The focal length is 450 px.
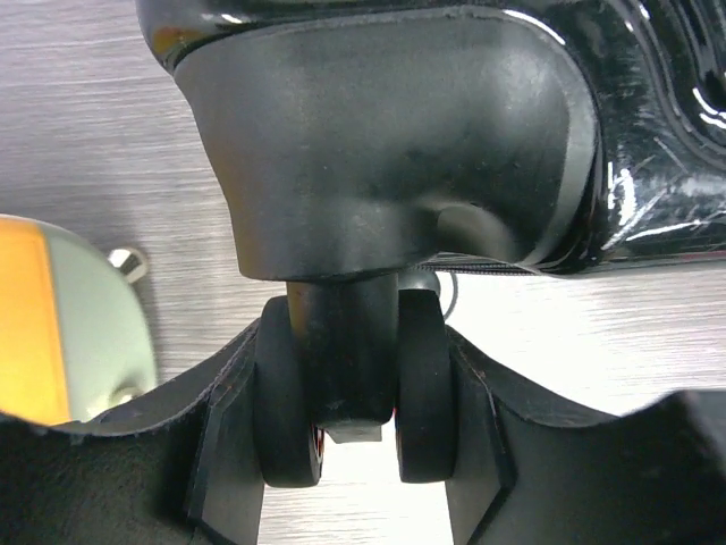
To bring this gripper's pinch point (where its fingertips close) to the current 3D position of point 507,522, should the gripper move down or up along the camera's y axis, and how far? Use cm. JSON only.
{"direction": "down", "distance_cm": 2.4}

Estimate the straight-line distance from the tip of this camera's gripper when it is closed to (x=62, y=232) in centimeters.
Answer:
17.9

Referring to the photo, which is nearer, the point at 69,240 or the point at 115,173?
the point at 69,240

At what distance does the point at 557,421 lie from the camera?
66 mm

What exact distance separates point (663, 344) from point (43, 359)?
37.3 cm

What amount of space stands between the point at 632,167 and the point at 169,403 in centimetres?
10.6

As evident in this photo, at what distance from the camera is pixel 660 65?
0.091m

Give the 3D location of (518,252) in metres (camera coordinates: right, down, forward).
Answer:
(0.037, -0.005, 0.107)

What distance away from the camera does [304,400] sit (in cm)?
10.9

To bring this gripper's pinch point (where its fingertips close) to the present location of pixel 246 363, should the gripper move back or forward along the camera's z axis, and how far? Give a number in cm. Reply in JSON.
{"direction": "back", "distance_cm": 4.4}

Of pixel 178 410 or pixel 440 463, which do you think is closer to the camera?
pixel 178 410

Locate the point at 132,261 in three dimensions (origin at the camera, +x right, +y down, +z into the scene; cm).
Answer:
(-15.8, -0.9, 30.2)

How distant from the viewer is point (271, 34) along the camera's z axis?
8.3 cm

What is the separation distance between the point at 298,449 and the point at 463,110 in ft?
0.280

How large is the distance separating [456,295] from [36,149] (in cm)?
30.3

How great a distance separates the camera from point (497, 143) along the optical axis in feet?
0.303

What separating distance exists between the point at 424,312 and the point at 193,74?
3.09 inches

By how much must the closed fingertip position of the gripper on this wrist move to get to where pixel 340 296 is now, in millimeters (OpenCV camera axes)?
(-2, -13, -48)

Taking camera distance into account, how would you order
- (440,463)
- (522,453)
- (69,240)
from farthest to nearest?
(69,240) → (440,463) → (522,453)

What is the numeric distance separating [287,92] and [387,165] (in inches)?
0.94

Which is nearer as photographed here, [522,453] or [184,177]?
[522,453]

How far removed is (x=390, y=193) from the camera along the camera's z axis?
0.304ft

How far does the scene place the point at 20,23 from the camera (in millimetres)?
286

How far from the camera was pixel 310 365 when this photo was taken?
10.7cm

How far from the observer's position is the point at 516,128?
9.2 cm

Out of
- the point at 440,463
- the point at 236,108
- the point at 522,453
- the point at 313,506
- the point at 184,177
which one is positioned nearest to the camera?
the point at 522,453

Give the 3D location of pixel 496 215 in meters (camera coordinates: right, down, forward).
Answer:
(0.030, -0.013, 0.101)
